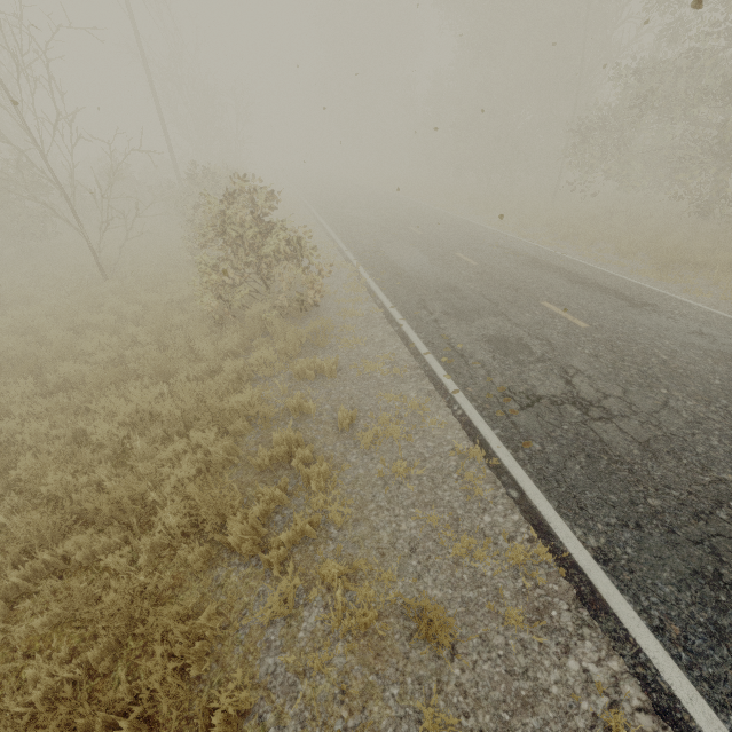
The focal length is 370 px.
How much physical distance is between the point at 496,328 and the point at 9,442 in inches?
366

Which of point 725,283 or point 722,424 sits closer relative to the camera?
point 722,424

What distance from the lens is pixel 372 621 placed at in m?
3.53

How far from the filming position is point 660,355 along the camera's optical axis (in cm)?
691

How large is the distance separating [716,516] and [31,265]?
775 inches

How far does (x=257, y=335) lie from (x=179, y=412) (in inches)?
128

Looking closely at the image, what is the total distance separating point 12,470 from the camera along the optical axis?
16.3 ft

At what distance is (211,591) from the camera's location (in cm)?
396

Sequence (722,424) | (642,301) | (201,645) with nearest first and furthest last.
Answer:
(201,645) → (722,424) → (642,301)

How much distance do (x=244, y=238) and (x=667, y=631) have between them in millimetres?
9809

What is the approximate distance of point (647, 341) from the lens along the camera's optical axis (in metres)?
7.37

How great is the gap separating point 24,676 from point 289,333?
5.80 m

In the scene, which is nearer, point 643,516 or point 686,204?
point 643,516

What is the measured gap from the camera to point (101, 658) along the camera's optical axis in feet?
11.4

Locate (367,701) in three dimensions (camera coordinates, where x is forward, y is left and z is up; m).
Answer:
(3.05, -0.01, -2.79)

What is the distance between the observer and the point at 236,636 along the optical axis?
3.54 meters

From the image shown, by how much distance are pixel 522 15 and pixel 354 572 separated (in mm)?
30912

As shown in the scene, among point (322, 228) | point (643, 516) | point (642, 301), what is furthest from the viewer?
point (322, 228)

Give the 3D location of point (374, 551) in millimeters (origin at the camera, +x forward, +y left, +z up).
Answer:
(4152, -87, -2100)

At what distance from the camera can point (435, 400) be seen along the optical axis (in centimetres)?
639

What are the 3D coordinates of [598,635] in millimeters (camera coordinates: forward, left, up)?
(3351, -2117, -2454)

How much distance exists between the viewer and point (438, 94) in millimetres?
32165

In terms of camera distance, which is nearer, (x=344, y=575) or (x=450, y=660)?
(x=450, y=660)
